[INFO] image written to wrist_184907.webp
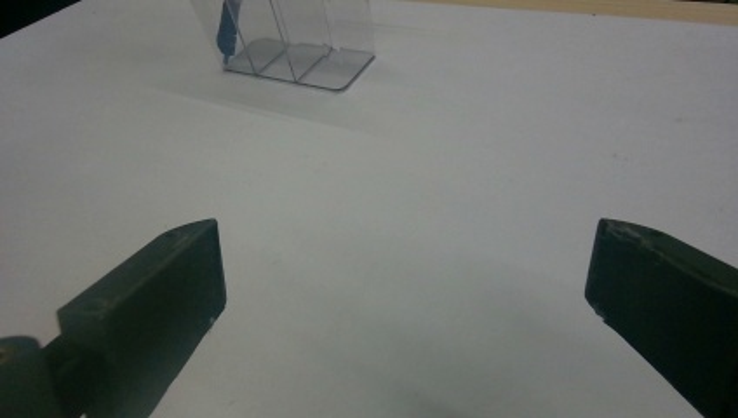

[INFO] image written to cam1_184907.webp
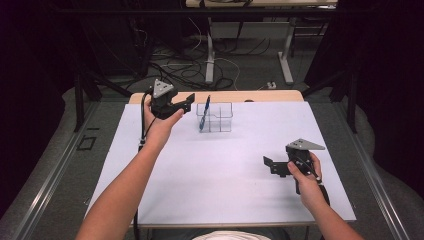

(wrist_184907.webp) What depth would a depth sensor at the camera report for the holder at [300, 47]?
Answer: roughly 270 mm
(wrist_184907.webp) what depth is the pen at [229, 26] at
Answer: roughly 288 mm
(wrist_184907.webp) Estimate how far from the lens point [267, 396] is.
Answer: roughly 150 mm
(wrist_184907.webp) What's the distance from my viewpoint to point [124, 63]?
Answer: roughly 365 mm
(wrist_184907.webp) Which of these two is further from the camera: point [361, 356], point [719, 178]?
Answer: point [719, 178]
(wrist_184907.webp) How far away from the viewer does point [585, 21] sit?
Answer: roughly 302 mm
